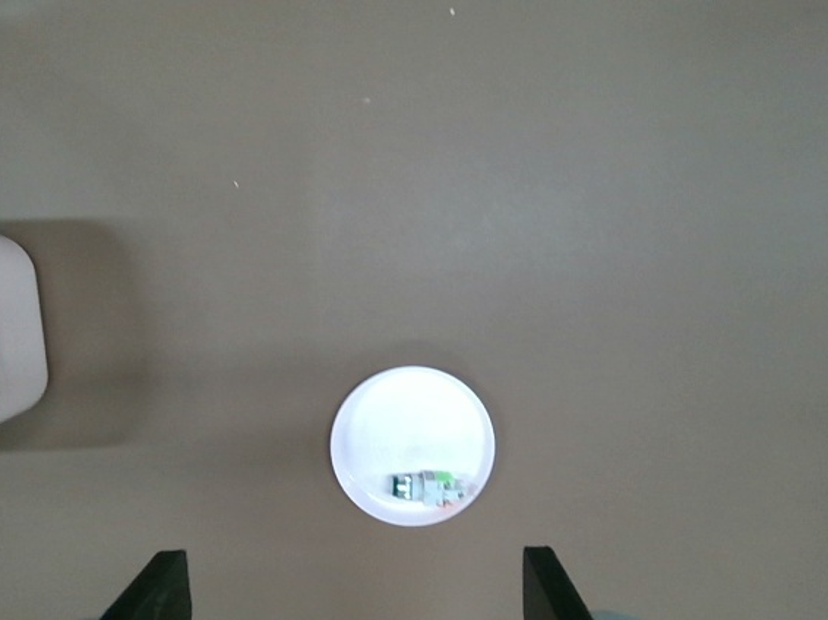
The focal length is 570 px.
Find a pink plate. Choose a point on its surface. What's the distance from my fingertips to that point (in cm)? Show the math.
Where the fingertips would meet: pixel (356, 559), depth ≈ 16.4 cm
Pink plate: pixel (405, 417), depth ≈ 64.6 cm
Ahead = object depth - fingertip depth = 64.6 - 16.4 = 48.2 cm
Right of the fingertips ≈ 2.4 cm
Down from the fingertips ≈ 1.3 cm
Total distance = √(ahead² + right² + down²) = √(48.2² + 2.4² + 1.3²) = 48.3 cm
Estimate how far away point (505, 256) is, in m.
0.628
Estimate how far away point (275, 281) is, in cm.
62.8
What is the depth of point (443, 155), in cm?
61.3
